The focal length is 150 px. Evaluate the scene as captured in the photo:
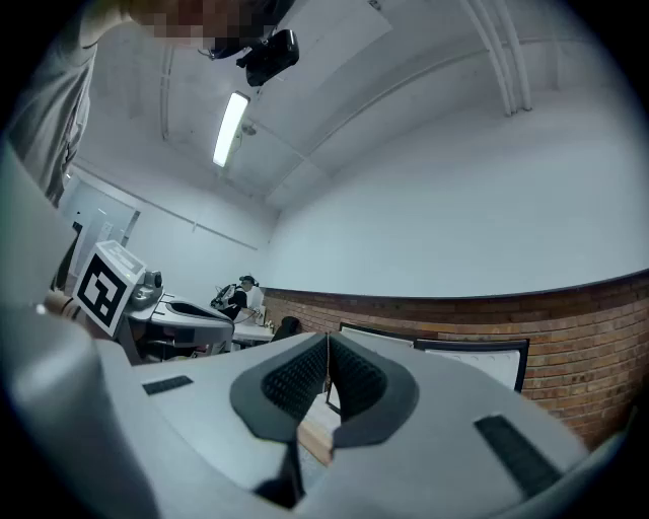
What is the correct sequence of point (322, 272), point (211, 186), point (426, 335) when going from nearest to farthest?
point (426, 335)
point (322, 272)
point (211, 186)

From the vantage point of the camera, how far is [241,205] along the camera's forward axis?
8.882 feet

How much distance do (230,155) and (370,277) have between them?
8.553ft

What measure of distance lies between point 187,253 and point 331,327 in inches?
99.09

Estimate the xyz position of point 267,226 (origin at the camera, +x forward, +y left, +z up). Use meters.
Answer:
(3.038, 1.253, 0.590)

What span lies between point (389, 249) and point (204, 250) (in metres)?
2.779

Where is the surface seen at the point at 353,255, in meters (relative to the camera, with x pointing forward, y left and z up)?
(1.233, -0.210, -0.008)

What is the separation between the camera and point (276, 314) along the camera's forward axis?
206.9 centimetres

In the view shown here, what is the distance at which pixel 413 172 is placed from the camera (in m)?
1.047

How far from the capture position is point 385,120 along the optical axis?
1187mm

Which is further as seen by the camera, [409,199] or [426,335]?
[409,199]

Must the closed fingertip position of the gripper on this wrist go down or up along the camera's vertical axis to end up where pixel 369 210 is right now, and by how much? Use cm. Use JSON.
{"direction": "up", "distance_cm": 43.9}

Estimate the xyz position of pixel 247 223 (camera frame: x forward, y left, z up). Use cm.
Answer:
(277.1, 155.4, 61.4)

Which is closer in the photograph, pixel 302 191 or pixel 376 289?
pixel 376 289

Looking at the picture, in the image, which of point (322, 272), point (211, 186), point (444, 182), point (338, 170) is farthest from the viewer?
point (211, 186)

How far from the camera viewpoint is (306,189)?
7.985 feet

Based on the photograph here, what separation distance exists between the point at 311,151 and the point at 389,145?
0.932 meters

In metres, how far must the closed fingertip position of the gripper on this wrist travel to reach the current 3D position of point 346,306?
1.228

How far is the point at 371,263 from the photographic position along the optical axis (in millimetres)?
1076

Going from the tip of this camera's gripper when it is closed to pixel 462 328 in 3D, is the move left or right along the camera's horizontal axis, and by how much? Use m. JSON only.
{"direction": "right", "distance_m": 0.726}

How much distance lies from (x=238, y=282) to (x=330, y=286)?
206.4 cm

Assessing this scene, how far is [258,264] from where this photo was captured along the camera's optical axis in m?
2.831

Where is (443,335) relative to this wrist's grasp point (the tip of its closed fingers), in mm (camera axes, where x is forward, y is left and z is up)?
(566, -649, -391)

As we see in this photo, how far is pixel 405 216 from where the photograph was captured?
99.5cm

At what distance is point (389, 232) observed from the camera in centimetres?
104.9

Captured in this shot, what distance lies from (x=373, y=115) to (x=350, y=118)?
23.7cm

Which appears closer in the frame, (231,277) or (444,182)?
(444,182)
